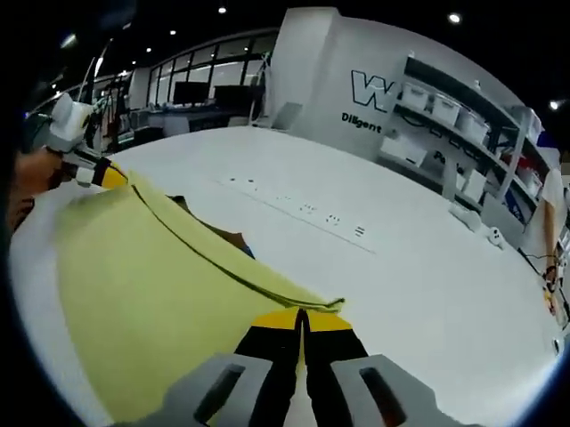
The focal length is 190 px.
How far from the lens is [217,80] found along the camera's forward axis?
2.918m

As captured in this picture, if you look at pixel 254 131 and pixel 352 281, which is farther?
pixel 254 131

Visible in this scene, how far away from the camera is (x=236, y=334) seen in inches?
4.29

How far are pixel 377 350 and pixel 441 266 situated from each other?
0.203 m

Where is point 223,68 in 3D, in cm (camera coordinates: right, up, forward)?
(-147.4, 321.5, 274.3)

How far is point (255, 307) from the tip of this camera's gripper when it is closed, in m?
0.042

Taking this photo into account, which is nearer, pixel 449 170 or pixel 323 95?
pixel 449 170

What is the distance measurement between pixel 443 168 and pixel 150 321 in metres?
2.684

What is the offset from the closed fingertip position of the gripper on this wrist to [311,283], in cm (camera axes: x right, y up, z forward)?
(0.4, -0.2, 4.4)

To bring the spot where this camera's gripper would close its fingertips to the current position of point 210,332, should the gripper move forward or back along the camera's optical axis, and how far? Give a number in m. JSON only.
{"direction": "back", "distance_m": 0.022}

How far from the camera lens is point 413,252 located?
249mm

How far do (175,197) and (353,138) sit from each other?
7.742 ft

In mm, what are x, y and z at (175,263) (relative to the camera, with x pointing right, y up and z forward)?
(-109, -38, 146)

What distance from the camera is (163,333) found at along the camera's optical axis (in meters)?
0.093

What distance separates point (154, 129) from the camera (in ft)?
5.537

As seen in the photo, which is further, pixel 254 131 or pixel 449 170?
pixel 449 170

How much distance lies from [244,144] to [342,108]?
2057 millimetres

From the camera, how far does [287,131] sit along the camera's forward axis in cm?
182.7

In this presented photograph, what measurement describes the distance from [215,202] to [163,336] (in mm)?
195

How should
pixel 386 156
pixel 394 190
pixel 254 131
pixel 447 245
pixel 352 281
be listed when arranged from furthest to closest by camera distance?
pixel 386 156
pixel 254 131
pixel 394 190
pixel 447 245
pixel 352 281

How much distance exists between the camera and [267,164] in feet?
1.381

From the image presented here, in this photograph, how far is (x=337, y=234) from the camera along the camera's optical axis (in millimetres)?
246

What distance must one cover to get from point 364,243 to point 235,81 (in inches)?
157.88

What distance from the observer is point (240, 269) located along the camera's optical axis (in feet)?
0.500

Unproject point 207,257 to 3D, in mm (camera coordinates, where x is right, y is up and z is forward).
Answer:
(-80, -32, 158)

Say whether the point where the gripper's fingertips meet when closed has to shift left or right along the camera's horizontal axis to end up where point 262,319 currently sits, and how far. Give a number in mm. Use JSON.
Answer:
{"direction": "left", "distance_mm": 29}

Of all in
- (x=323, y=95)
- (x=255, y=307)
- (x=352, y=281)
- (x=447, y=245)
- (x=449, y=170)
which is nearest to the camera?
(x=255, y=307)
